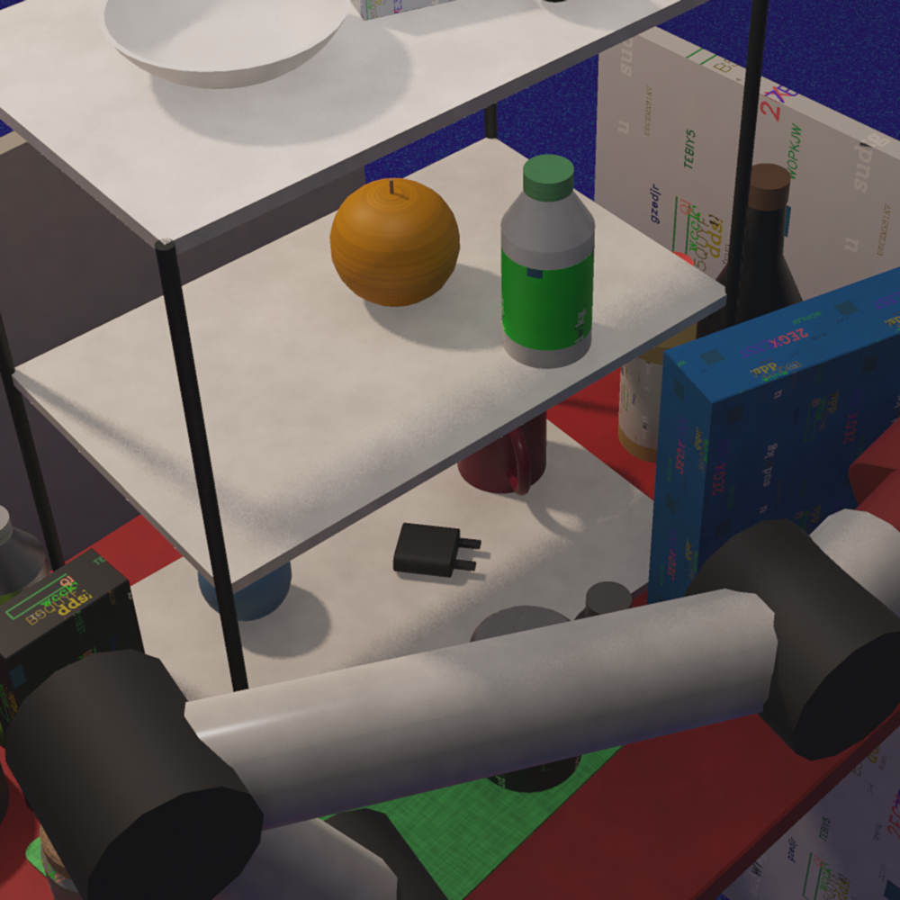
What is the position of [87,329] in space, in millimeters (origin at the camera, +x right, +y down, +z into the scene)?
(-313, -104, 1559)

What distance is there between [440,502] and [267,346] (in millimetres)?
274

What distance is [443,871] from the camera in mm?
1151

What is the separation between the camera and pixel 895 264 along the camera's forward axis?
1.409 m

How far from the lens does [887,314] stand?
1087 millimetres

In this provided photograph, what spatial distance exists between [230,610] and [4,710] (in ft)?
0.643

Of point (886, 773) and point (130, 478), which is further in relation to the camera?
point (886, 773)

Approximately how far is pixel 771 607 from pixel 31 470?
1.726ft

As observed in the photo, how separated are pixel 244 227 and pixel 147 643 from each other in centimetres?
48.8

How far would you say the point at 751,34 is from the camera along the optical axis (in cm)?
104.6

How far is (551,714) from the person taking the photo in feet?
2.838

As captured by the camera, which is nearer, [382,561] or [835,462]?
[835,462]

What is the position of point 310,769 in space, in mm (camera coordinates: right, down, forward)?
(-64, 146, 826)

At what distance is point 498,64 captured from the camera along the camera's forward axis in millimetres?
945

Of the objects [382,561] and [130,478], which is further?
[382,561]

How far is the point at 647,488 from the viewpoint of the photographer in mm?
1401

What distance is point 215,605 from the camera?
1.268 meters
